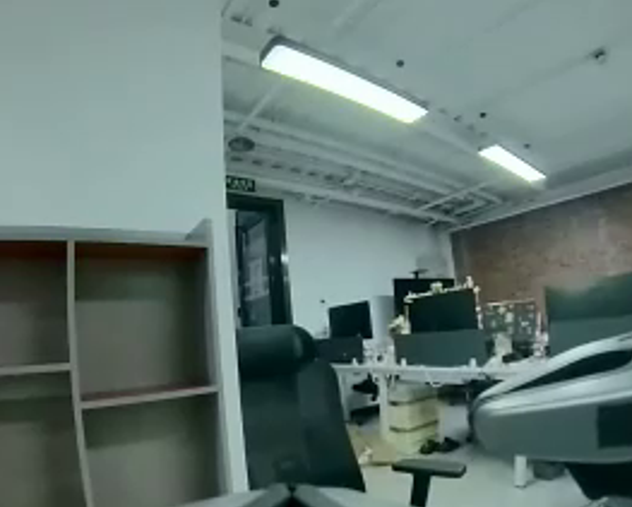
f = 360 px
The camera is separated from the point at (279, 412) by 1098 millimeters.
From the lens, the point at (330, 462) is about 1071 millimeters away.
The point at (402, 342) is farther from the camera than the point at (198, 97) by 1866 millimeters.
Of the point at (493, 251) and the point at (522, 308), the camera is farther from the point at (493, 251).
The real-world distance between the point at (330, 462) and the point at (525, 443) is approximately 1120 millimeters.
